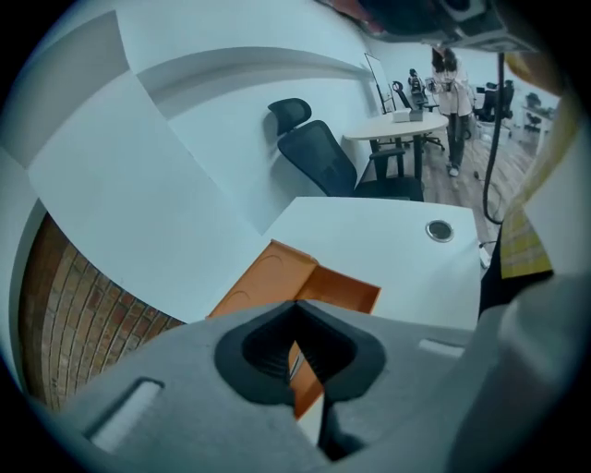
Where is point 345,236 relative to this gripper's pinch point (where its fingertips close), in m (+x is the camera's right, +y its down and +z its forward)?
(0.119, -0.045, 0.233)

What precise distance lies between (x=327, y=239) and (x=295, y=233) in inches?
4.70

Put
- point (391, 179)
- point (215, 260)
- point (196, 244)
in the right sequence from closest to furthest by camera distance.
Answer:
point (196, 244), point (215, 260), point (391, 179)

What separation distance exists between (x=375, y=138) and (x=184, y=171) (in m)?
1.110

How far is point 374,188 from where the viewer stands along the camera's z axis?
870 mm

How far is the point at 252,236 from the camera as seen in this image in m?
0.499

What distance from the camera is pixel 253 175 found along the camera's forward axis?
0.663 meters

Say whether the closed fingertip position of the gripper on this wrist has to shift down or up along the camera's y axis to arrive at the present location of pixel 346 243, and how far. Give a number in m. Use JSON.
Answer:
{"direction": "up", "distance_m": 0.030}

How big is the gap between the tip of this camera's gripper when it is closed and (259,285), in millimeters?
192

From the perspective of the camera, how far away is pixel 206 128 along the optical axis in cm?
44.9

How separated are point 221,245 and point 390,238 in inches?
18.82

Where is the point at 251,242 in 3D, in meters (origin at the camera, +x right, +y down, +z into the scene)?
(-0.165, 0.033, 0.500)

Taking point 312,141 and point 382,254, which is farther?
point 312,141

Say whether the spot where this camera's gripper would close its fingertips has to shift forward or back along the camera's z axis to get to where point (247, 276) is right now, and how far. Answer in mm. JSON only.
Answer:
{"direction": "forward", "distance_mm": 191}

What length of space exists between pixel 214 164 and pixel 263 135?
0.313 meters

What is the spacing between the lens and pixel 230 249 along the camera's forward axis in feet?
1.469

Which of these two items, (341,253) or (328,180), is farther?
(328,180)

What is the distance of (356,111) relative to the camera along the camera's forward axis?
1212mm

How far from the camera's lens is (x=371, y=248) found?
0.286 m

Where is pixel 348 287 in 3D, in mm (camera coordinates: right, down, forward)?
(94, 97, 231)

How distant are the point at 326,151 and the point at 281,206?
44.6 cm

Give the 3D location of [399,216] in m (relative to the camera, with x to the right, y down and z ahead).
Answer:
(0.257, -0.043, 0.299)

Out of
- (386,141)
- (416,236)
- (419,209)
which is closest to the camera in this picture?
(416,236)

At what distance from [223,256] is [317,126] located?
94.5 cm

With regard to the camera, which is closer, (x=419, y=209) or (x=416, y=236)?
(x=416, y=236)

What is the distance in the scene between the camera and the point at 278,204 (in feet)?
2.635

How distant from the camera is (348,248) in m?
0.316
